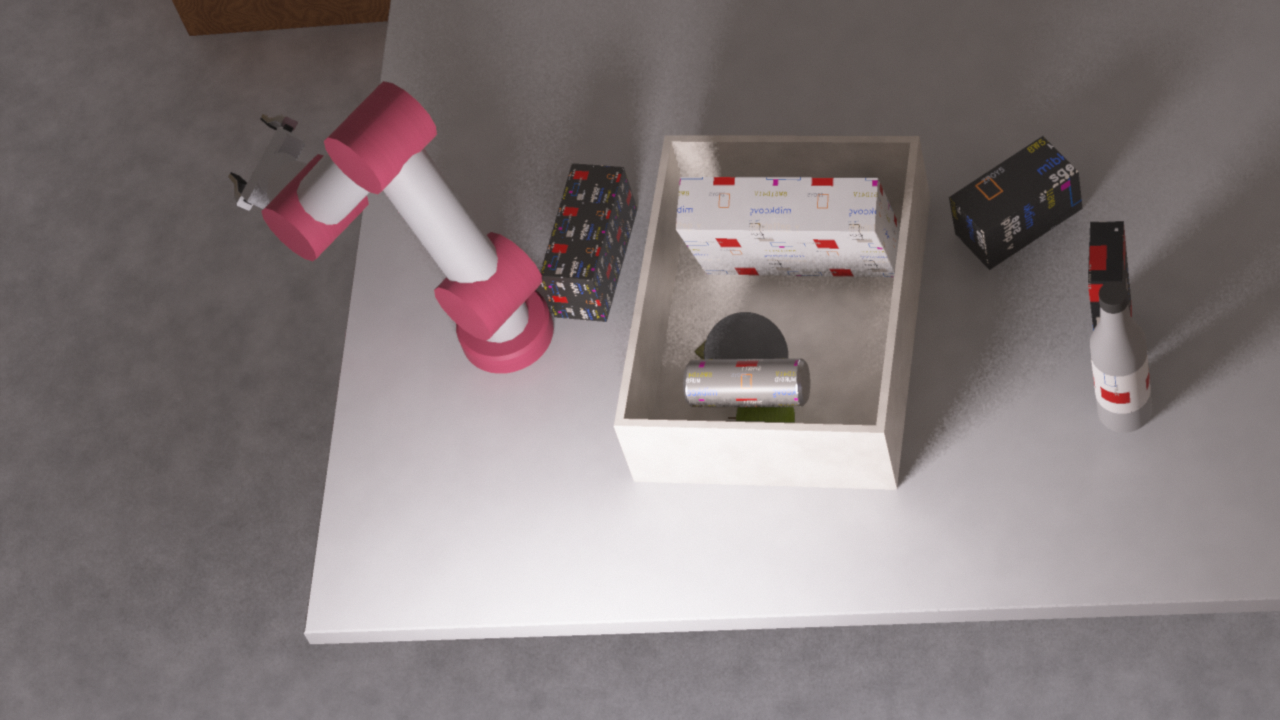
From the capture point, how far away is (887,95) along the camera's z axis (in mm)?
3631

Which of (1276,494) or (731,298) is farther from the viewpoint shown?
(731,298)

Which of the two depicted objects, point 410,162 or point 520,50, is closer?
point 410,162

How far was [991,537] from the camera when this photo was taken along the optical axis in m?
3.27

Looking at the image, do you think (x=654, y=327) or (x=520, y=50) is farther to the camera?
(x=520, y=50)

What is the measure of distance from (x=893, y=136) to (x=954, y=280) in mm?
181

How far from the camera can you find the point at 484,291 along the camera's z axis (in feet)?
11.19

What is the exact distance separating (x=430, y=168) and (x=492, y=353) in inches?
10.27

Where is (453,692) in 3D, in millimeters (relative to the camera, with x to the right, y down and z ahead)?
(-272, 484, 4362)

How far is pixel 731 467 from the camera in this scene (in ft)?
10.95

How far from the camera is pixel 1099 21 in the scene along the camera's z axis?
363.2 cm

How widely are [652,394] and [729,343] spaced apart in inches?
4.21

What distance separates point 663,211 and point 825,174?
0.20m

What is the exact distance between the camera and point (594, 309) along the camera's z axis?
350.6 centimetres

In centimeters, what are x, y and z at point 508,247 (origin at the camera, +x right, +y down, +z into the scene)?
(-15.1, -12.9, 342.9)

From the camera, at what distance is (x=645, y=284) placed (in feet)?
11.14

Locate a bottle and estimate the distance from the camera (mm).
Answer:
(1120, 363), 3196 mm

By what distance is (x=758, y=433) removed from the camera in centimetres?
326.7
